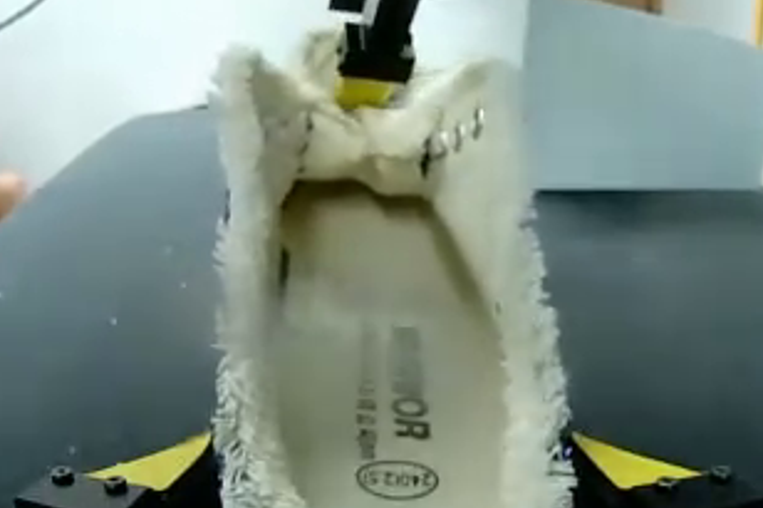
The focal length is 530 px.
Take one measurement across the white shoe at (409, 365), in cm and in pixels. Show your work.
True span ≈ 6.6 cm
Endpoints: (221, 365), (558, 365)
Span in pixels = 558 - 221 = 337 px
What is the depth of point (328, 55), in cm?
18.8
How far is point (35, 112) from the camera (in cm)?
131.7
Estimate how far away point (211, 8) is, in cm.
130.3
